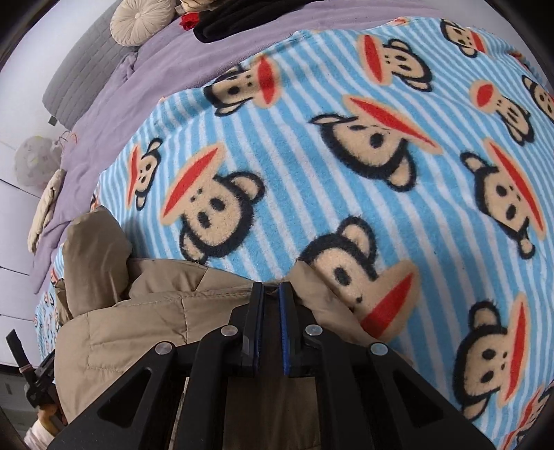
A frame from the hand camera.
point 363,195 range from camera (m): 0.110
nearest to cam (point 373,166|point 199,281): point 373,166
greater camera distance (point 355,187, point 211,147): point 211,147
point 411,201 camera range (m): 0.100
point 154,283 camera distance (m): 0.137
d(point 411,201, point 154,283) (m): 0.177
